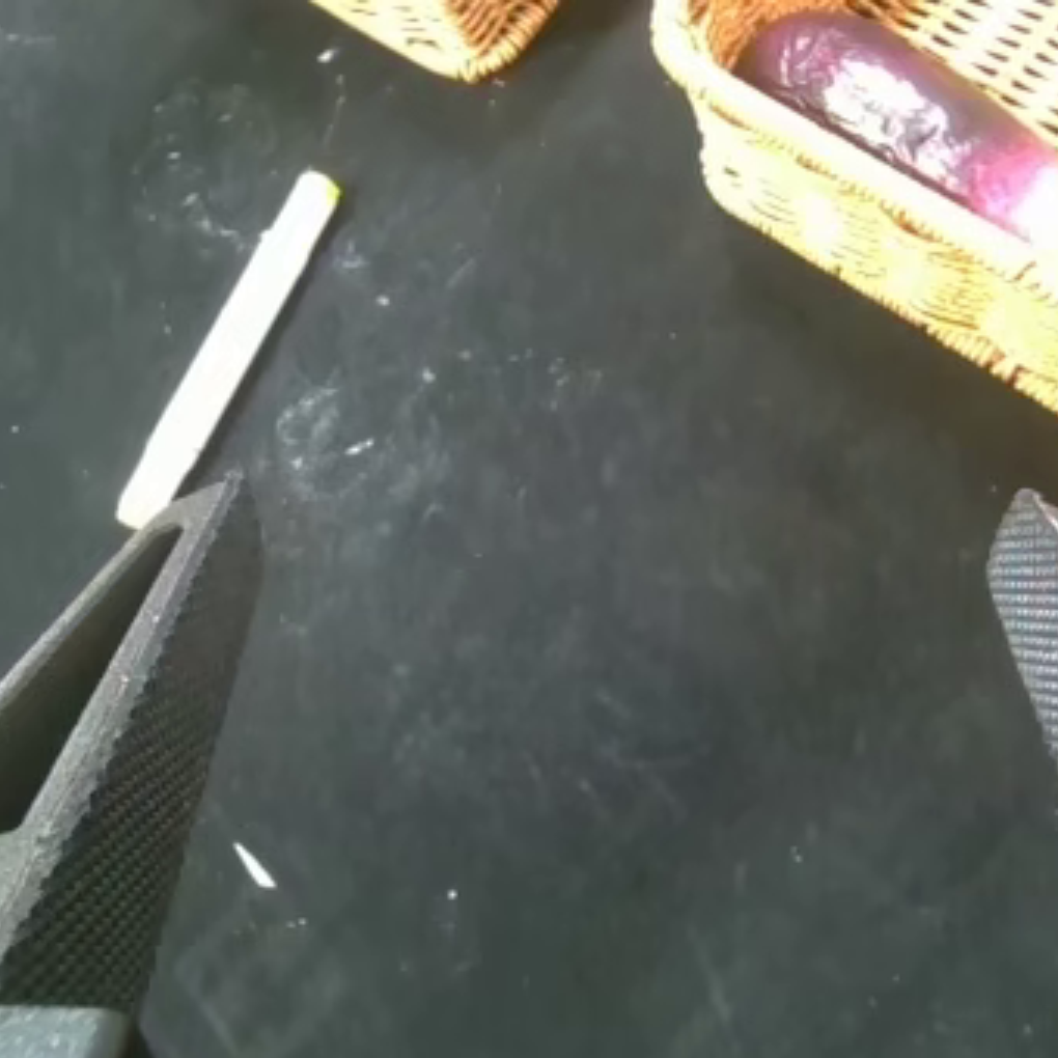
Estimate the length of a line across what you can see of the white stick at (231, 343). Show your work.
Physical size ≈ 15.4 cm
Opposite edges: (131, 523), (325, 179)
Size in pixels = √((325 − 131)² + (523 − 179)²) = 395 px
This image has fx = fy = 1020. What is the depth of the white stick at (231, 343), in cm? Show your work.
Depth = focal length × physical size / size in pixels = 1020 × 15.4 / 395 = 39.8 cm
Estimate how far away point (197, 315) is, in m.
0.411
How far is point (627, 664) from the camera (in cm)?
31.2
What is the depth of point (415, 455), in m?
0.358
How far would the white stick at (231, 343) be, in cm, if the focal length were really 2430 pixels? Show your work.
Depth = focal length × physical size / size in pixels = 2430 × 15.4 / 395 = 94.7 cm
